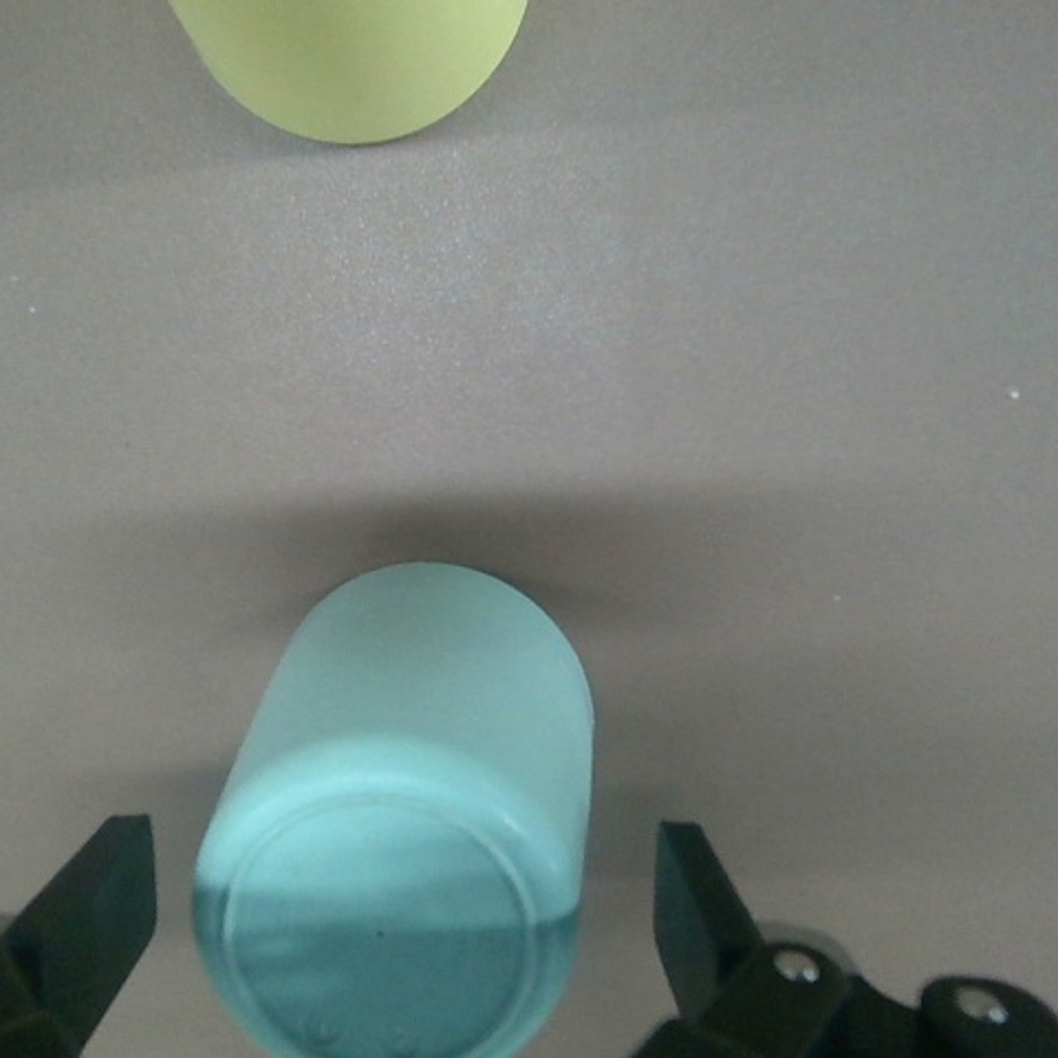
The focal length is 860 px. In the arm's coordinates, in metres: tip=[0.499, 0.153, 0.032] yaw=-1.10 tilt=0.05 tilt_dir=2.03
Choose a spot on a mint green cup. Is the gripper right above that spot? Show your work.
Mint green cup: pixel (400, 818)
Spot straight below the gripper: (414, 842)
Offset right in the image ≈ 0.004 m
Offset up in the image ≈ 0.027 m
Image right, in the arm's axes = (cos(yaw), sin(yaw)) = (cos(-1.10), sin(-1.10)) = (0.454, -0.891)
Image up, in the arm's axes = (-sin(yaw), cos(yaw)) = (0.891, 0.454)
Move = offset right * image right + offset up * image up = 0.004 * (0.454, -0.891) + 0.027 * (0.891, 0.454) = (0.026, 0.009) m
Goal = tip + move = (0.499, 0.153) + (0.026, 0.009) = (0.525, 0.162) m
Distance to move = sqrt(0.026^2 + 0.009^2) = 0.028 m
Lined up (within 0.02 m)? 0.028 >= 0.02, so no
